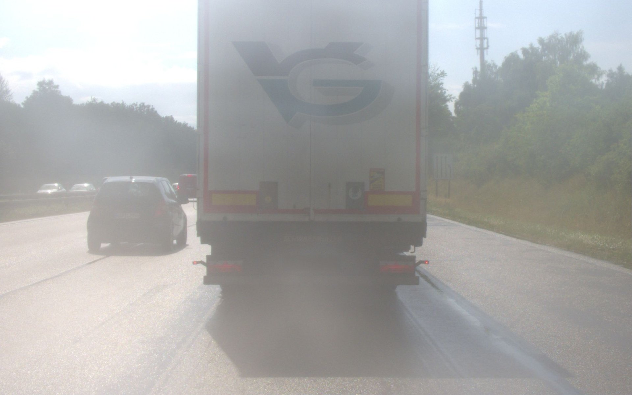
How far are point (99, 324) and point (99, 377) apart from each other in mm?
2877

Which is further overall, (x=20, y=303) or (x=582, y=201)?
(x=582, y=201)

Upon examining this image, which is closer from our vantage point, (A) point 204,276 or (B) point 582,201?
(A) point 204,276

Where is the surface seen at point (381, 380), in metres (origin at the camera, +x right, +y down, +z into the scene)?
(0.51, 1.41, 8.55)

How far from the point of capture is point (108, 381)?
8.44 metres

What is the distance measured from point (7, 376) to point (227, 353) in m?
2.08

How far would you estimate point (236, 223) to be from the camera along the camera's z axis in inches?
486

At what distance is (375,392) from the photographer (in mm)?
8176

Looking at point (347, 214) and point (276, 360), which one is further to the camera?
point (347, 214)

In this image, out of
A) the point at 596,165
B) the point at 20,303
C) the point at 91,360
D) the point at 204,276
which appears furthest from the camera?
the point at 596,165

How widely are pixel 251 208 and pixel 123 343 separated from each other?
93.7 inches

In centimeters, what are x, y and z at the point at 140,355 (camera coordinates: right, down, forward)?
(-149, 138, 966)

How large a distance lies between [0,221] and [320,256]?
82.2ft

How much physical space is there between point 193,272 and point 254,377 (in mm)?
3639

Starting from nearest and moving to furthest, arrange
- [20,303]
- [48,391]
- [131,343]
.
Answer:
[48,391] → [131,343] → [20,303]

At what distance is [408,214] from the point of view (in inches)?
481

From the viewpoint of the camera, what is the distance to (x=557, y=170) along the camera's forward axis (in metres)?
68.2

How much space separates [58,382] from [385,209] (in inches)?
187

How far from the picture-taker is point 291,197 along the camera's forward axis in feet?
40.9

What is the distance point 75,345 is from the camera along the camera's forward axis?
1046 cm

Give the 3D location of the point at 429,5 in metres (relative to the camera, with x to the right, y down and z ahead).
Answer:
(1.25, -2.02, 12.20)

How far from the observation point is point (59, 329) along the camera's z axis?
1128cm

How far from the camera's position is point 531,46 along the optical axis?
12.0m
